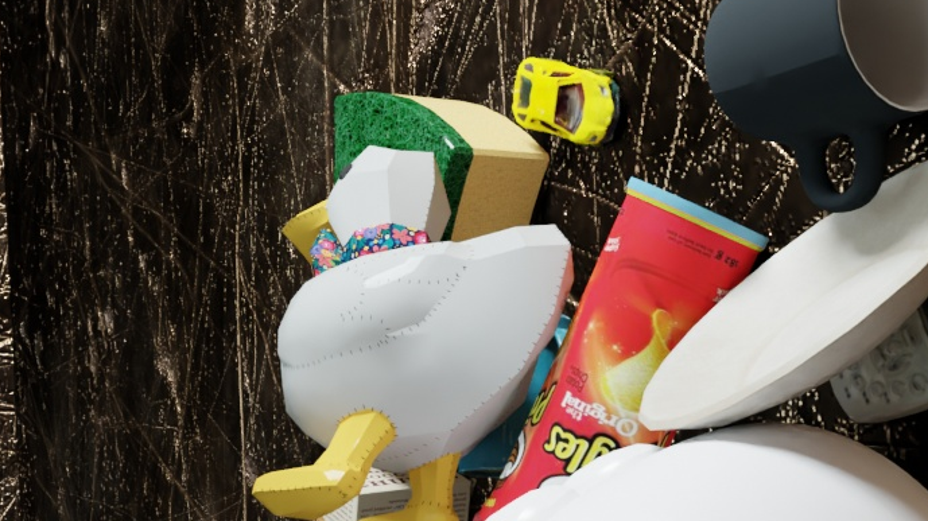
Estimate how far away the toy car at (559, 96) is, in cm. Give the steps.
Endpoints: (512, 88), (619, 115)
Actual span ≈ 7.1 cm
Span in the image = sqrt((619 - 512)^2 + (115 - 88)^2) = 110 px
Focal length ≈ 1240 px
Depth = focal length * actual span / span in the image = 1240 * 7.1 / 110 = 80.0 cm
